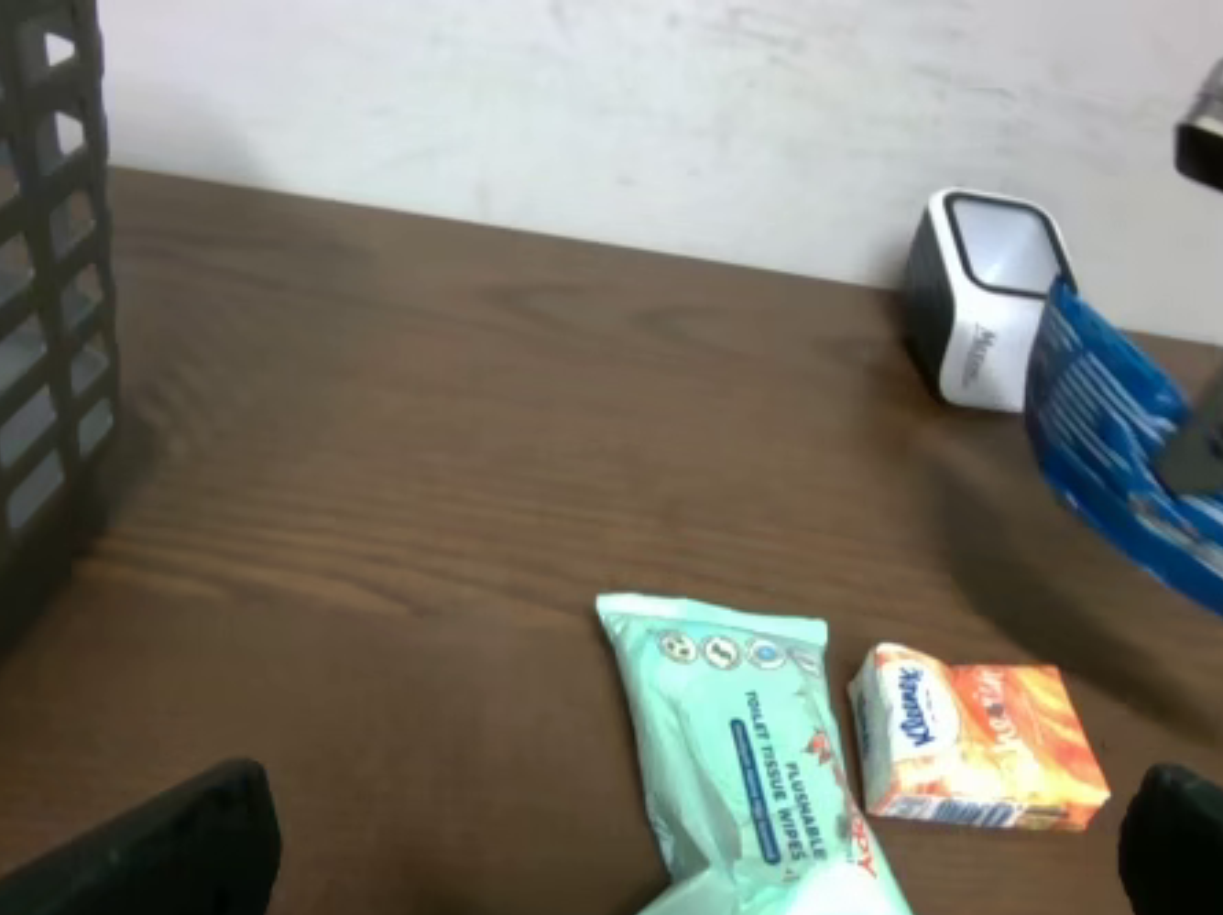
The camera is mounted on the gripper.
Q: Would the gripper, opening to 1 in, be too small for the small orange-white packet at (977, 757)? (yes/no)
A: yes
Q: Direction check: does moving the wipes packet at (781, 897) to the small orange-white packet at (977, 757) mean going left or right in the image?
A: right
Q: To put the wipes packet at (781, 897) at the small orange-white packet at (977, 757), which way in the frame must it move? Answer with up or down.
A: up
